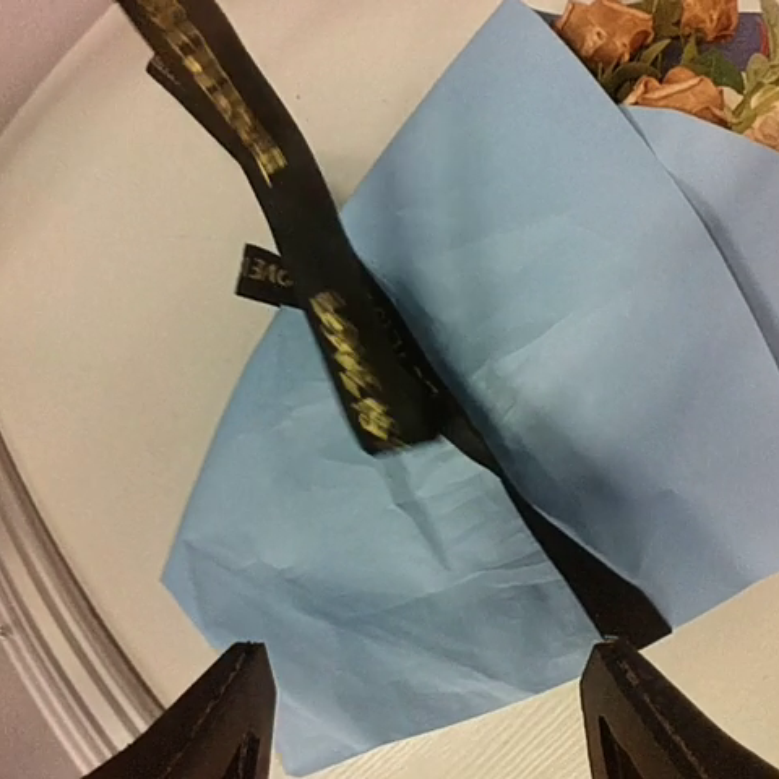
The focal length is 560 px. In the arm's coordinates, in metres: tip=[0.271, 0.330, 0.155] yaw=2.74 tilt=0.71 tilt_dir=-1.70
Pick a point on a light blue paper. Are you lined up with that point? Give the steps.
Light blue paper: at (544, 258)
Going straight down, the gripper lands at: (501, 587)
Gap right in the picture ≈ 0.023 m
Gap up in the picture ≈ 0.124 m
Picture right, in the arm's axes = (cos(yaw), sin(yaw)) = (cos(2.74), sin(2.74)) = (-0.920, 0.391)
Picture up, in the arm's axes = (-sin(yaw), cos(yaw)) = (-0.391, -0.920)
Move = gap right × picture right + gap up × picture up = 0.023 × (-0.920, 0.391) + 0.124 × (-0.391, -0.920) = (-0.070, -0.105) m
New position = tip + move = (0.271, 0.330) + (-0.070, -0.105) = (0.201, 0.225) m
Distance to move = √((-0.070)² + (-0.105)²) = 0.126 m
Lined up (within 0.02 m)? 0.126 ≥ 0.02, so no
